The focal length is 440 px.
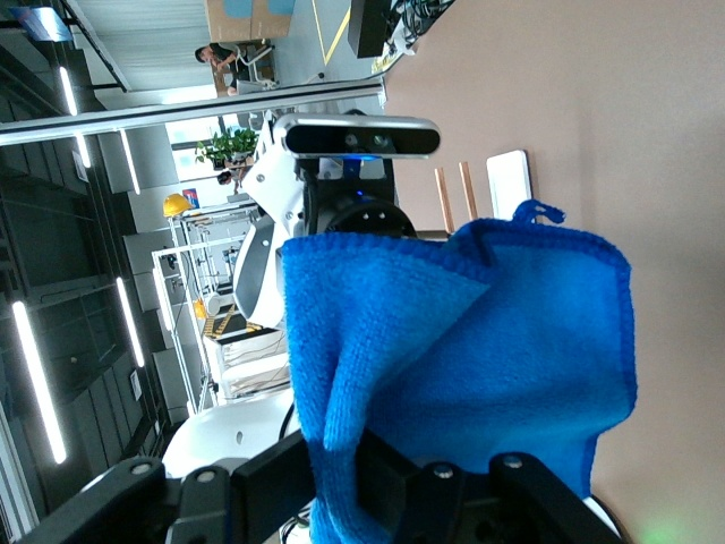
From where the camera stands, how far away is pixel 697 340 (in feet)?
1.748

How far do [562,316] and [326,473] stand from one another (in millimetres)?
90

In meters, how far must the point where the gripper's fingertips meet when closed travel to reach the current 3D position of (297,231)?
0.211

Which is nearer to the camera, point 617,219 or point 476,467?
point 476,467

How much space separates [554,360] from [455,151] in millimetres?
904

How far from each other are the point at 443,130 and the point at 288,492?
1.005 metres

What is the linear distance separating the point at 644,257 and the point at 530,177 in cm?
24.7

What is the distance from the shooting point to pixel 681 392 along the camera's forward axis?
56.8cm

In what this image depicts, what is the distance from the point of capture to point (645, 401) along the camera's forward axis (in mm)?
628

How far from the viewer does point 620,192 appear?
1.946ft

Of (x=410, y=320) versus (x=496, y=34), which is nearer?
(x=410, y=320)

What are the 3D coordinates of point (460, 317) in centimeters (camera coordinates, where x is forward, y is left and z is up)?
(14.3, -3.1, -1.4)

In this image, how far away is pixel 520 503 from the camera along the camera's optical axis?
94 millimetres

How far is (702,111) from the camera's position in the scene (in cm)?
47.1

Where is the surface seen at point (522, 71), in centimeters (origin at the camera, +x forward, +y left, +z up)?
(72.1, -26.1, 33.5)

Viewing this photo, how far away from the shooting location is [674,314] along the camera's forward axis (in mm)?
554

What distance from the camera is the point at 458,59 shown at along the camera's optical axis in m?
0.894

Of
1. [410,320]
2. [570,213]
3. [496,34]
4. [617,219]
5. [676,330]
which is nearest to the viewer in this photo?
[410,320]

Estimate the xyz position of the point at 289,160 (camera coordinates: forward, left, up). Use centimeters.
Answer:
(33.0, 5.7, 8.6)

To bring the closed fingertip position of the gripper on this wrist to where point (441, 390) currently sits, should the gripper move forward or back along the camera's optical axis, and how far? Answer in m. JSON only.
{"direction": "back", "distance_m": 0.020}

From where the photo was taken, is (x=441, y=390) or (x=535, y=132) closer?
(x=441, y=390)

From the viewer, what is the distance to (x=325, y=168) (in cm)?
29.8

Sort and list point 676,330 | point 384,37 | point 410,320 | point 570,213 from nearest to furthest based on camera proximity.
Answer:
point 410,320, point 676,330, point 570,213, point 384,37

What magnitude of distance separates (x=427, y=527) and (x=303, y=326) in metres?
0.067

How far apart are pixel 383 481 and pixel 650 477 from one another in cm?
72.2

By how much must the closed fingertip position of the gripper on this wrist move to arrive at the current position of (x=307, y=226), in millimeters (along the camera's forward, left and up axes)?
(131, 28, 92)

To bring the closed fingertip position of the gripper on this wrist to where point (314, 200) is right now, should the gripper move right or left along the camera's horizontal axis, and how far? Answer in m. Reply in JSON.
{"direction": "left", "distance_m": 0.023}
